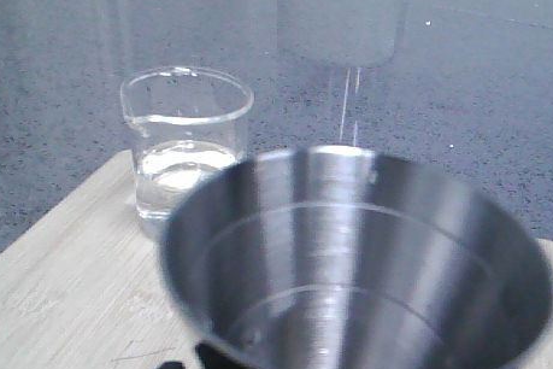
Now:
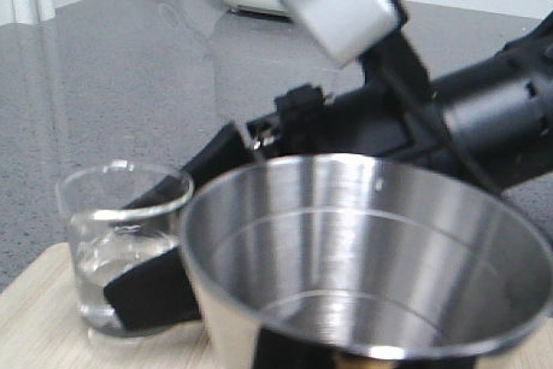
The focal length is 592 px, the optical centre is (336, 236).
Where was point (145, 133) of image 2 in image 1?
[210, 53]
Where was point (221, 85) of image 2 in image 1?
[287, 10]
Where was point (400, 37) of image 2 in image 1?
moved
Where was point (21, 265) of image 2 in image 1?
[89, 171]
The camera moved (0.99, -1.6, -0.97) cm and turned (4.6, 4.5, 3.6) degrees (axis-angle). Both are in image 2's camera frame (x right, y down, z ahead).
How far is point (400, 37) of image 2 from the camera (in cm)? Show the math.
Same point in image 1: it moved, so can't triangulate
Estimated depth: about 21.5 cm
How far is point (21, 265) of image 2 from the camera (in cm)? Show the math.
Same point in image 1: (89, 171)
Lens distortion: small
With the camera's turn undone = (89, 171) rotated by (-4.6, -4.5, -3.6) degrees = (31, 235)
Disparity in y = 235 - 265 = -30 px
Pixels from centre = 235 - 236 = -1 px
Depth = (focal length * move down - pixels from centre * move ahead) / disparity = (592 * (-1.6) - (-1) * (-0.97)) / (-30) = (-947.2 - 0.97) / (-30) = -948.17 / (-30) = 31.6 cm
